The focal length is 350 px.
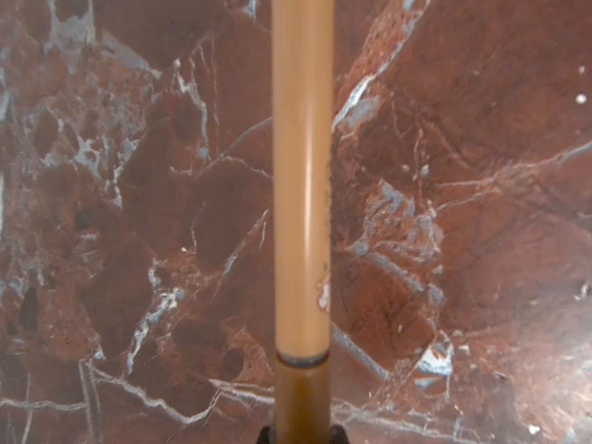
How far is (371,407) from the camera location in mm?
118

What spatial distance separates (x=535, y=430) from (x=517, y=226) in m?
0.059

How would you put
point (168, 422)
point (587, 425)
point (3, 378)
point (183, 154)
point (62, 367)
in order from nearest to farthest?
point (587, 425) < point (183, 154) < point (168, 422) < point (62, 367) < point (3, 378)

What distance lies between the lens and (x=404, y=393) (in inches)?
4.44

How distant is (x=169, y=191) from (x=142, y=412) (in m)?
0.103

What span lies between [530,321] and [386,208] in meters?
0.051

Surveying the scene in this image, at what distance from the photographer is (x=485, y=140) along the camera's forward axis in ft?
0.315

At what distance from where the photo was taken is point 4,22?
0.164 meters

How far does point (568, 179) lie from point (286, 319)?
8.1 centimetres

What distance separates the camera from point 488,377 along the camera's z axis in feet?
0.334

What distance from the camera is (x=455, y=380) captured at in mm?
106

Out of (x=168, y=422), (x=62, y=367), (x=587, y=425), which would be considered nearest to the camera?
(x=587, y=425)

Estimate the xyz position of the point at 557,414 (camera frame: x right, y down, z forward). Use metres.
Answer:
(0.077, 0.053, 0.096)

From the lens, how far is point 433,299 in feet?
0.347

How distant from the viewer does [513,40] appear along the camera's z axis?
0.299 ft

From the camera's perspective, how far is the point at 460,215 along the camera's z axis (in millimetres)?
100

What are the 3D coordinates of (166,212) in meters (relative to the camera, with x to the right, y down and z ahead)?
(-0.052, -0.003, 0.142)

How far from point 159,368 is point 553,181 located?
163mm

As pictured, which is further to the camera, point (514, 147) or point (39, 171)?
point (39, 171)

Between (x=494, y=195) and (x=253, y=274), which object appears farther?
(x=253, y=274)

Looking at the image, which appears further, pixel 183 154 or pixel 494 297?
pixel 183 154

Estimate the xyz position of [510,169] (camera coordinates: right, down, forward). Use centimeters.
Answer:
(5.9, -1.3, 9.4)
